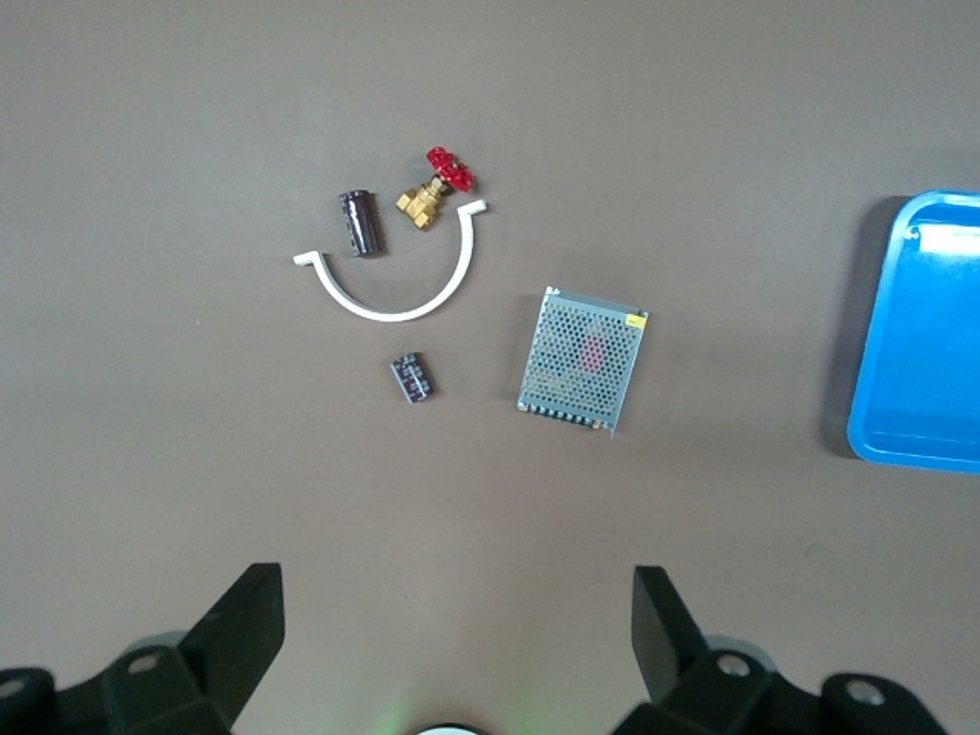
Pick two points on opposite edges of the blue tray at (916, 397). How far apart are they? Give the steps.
Real size ≈ 25.9 cm
Edges: (914, 199), (914, 466)
Size in pixels = 466 - 199 = 267 px
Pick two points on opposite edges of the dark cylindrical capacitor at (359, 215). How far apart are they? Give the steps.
Real size ≈ 6.3 cm
Edges: (352, 190), (371, 255)
Size in pixels = √((371 - 352)² + (255 - 190)²) = 68 px
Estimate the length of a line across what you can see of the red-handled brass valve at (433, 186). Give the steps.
Real size ≈ 7.2 cm
Edges: (406, 214), (459, 161)
Size in pixels = √((459 - 406)² + (214 - 161)²) = 75 px
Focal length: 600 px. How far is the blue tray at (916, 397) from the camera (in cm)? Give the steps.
Distance from the camera = focal length · real size / size in pixels = 600 · 25.9 / 267 = 58.2 cm
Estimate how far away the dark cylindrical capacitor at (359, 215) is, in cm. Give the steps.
Distance from the camera = focal length · real size / size in pixels = 600 · 6.3 / 68 = 55.6 cm
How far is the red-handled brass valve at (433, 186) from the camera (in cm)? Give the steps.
Distance from the camera = focal length · real size / size in pixels = 600 · 7.2 / 75 = 57.6 cm
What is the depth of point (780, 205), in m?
0.577
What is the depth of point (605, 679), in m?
0.685
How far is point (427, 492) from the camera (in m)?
0.654
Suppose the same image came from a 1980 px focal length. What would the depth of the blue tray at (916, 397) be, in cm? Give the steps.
Distance from the camera = focal length · real size / size in pixels = 1980 · 25.9 / 267 = 192.1 cm
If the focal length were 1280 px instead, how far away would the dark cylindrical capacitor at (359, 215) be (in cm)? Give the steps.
Distance from the camera = focal length · real size / size in pixels = 1280 · 6.3 / 68 = 118.6 cm
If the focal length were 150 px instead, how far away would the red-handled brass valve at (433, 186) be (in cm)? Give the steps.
Distance from the camera = focal length · real size / size in pixels = 150 · 7.2 / 75 = 14.4 cm
